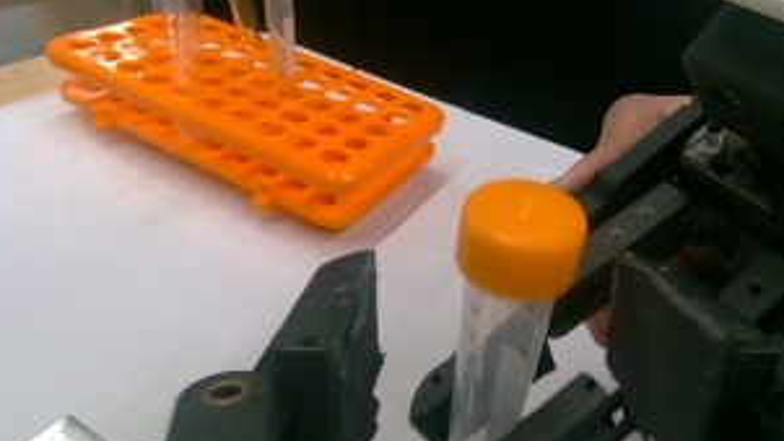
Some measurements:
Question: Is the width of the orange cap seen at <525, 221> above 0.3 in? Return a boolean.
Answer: true

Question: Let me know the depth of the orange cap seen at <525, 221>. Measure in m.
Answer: ~0.091 m

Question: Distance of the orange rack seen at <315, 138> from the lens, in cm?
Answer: ~32.7 cm

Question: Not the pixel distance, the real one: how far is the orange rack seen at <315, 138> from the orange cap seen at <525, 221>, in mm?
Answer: ~262 mm

